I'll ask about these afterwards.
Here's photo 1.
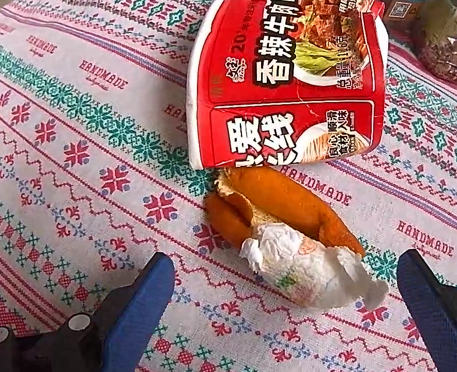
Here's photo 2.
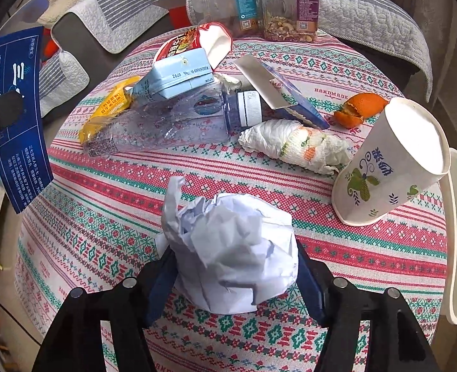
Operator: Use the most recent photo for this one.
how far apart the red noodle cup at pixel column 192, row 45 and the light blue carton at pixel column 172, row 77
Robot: 114 mm.
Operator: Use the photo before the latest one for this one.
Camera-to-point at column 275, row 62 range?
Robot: 127 mm.
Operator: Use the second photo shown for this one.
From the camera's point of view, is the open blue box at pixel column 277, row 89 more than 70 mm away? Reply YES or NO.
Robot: YES.
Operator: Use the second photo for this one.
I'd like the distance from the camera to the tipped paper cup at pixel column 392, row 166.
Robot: 72 mm.
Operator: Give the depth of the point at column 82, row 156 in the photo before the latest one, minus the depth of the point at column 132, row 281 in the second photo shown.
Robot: 86 mm.
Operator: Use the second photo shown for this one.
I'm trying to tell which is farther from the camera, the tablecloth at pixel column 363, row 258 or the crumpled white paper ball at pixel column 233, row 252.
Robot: The tablecloth.
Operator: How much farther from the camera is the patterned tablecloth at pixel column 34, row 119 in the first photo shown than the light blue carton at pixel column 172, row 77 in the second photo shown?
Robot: 38 mm.
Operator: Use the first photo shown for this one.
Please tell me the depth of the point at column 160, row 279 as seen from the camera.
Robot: 108 mm.
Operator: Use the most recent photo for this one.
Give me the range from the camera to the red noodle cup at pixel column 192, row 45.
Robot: 195 mm.
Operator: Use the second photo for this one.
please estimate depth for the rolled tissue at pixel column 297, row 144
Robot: 134 mm.
